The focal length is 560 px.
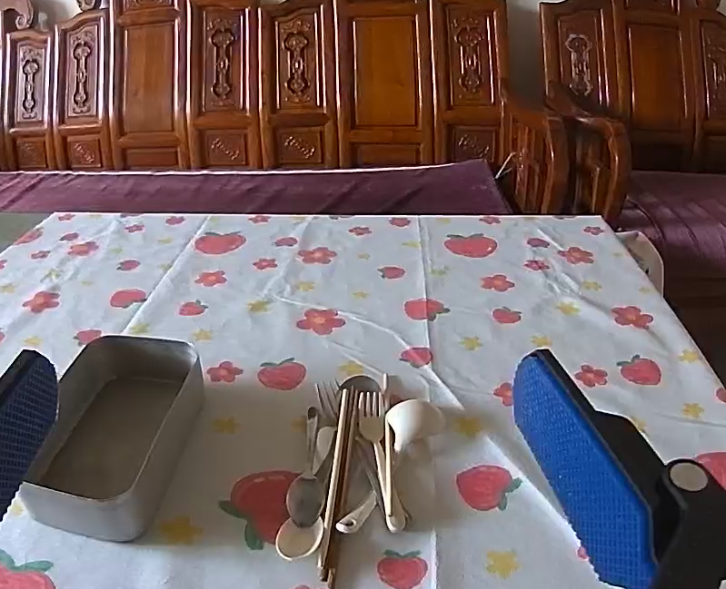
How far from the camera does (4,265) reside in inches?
30.06

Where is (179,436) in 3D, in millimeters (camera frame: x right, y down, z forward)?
(-154, 128, 457)

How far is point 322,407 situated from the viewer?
52.8 cm

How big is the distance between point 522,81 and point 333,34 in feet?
1.86

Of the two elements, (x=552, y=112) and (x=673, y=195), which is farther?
(x=673, y=195)

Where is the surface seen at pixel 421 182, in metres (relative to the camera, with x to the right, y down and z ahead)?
(0.147, -0.273, 1.369)

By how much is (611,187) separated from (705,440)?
62.3cm

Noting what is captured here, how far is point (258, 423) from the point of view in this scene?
1.668ft

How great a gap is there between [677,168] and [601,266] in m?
0.95

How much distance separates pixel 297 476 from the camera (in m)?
0.45

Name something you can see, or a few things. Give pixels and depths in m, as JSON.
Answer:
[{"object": "empty grey metal tin", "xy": [120, 438], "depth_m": 0.473}, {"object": "strawberry-and-flower tablecloth", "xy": [317, 280], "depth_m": 0.739}]

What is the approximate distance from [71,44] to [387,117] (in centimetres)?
104.0

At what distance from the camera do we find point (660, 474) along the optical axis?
0.259 feet

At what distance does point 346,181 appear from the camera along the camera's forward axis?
1407mm

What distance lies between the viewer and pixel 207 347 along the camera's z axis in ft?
2.00

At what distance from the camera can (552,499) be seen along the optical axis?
41.9 centimetres

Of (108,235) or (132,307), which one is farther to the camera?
(108,235)

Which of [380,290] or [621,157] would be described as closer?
[380,290]
